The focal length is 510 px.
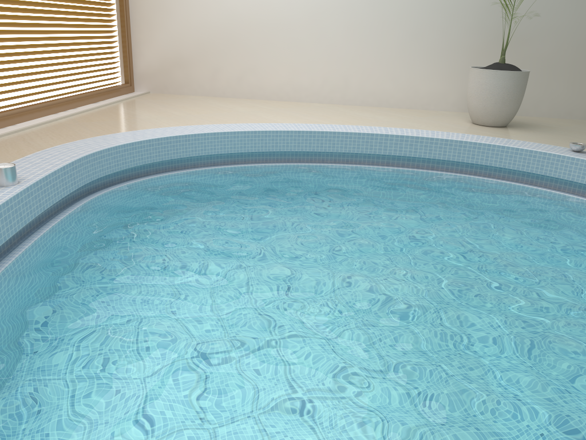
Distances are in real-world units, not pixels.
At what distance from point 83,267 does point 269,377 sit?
133 centimetres

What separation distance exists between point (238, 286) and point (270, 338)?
48 cm

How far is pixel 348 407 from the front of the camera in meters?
1.79

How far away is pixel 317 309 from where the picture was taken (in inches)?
94.5

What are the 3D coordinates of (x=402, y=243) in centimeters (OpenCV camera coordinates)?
(69, 15, 321)

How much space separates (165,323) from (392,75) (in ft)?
18.5

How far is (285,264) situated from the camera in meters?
2.85

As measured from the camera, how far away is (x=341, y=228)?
3.39 m

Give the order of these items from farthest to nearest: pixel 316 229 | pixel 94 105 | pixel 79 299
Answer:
1. pixel 94 105
2. pixel 316 229
3. pixel 79 299

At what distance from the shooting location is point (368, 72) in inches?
274

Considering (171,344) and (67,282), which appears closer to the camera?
(171,344)

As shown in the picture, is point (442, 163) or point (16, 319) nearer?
point (16, 319)

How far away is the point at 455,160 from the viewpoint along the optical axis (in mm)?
4795

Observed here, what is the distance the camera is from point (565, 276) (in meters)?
2.86

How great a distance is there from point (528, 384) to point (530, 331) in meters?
0.42

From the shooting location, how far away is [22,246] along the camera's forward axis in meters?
2.90

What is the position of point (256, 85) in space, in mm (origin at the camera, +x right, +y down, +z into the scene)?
(-524, -1904, 7199)

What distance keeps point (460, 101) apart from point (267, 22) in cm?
285

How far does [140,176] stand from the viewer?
4.31 m

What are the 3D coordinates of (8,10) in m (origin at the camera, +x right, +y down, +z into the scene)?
(-2.80, -2.07, 5.01)

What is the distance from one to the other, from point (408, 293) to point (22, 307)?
6.04ft

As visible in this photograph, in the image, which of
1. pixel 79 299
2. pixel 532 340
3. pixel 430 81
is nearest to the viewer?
pixel 532 340
